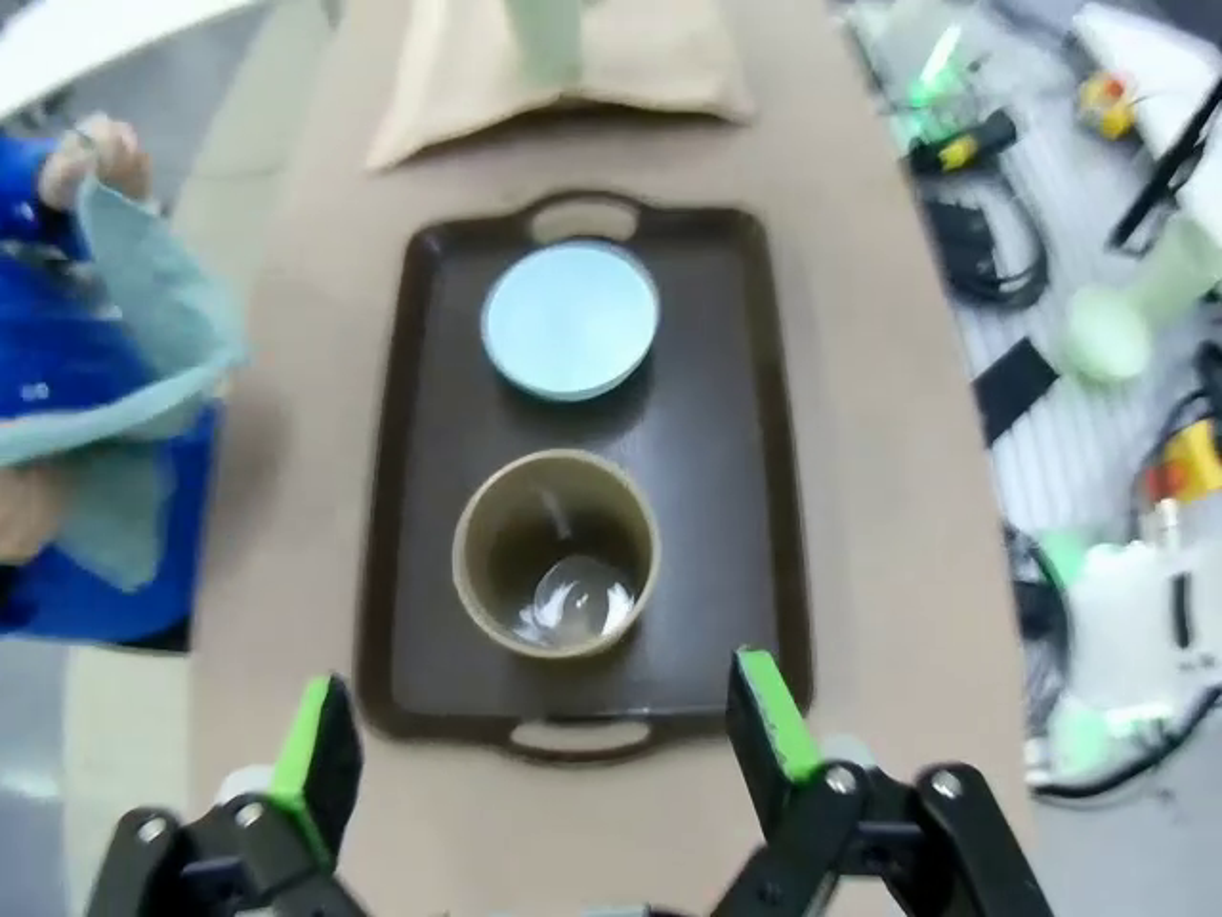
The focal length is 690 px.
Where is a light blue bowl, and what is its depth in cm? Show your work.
Location: (569, 314)
Edge pixels: (482, 320), (657, 320)
Apparent size = 657 - 482 = 175 px
Real size: about 11.8 cm
Depth = focal length * real size / apparent size = 690 * 11.8 / 175 = 46.5 cm
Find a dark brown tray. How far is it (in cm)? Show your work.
Location: (697, 425)
Edge pixels: (375, 475), (793, 475)
Apparent size = 793 - 375 = 418 px
Real size: about 28.3 cm
Depth = focal length * real size / apparent size = 690 * 28.3 / 418 = 46.7 cm
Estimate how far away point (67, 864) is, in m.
1.151
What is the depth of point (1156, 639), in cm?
40.1
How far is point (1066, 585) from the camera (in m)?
0.522
